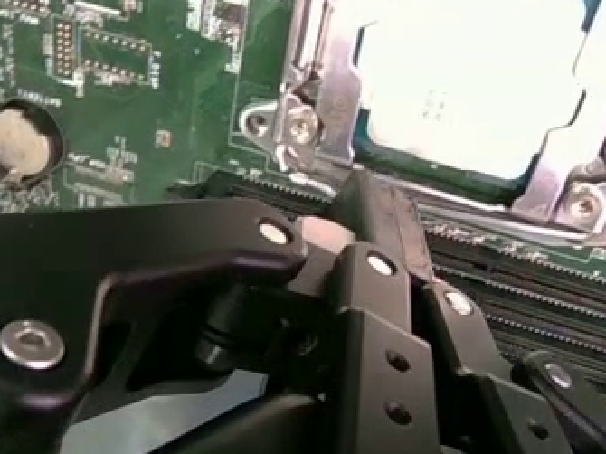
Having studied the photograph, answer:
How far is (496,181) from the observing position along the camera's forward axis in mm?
172

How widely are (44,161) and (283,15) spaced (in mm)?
81

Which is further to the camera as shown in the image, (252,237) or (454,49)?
(454,49)

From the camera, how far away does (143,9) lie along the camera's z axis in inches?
7.14

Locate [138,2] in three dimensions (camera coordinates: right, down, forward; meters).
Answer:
(-0.041, -0.055, 0.181)

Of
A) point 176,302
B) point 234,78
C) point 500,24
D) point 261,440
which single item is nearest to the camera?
point 261,440

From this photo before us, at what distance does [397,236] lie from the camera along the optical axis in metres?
0.142

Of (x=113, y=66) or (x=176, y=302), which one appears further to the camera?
(x=113, y=66)

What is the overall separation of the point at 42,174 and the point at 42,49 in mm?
36

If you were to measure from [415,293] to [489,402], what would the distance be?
0.112 ft

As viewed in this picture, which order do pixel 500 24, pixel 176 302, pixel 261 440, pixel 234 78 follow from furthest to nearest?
pixel 234 78
pixel 500 24
pixel 176 302
pixel 261 440

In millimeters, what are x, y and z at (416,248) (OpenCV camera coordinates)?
(23, 4, 141)

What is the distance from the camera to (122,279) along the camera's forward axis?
0.295 ft

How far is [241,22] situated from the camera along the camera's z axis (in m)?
0.176

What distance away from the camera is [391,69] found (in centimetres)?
16.4

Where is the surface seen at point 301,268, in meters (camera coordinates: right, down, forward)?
(0.000, 0.007, 0.117)

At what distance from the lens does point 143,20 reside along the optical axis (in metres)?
0.183

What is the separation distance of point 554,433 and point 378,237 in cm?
5.2

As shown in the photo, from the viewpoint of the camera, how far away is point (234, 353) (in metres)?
0.112

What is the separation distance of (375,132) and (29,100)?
0.099 meters

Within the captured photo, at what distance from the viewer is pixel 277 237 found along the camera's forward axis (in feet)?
0.380

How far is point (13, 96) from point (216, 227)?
12.1cm

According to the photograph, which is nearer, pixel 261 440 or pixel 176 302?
pixel 261 440
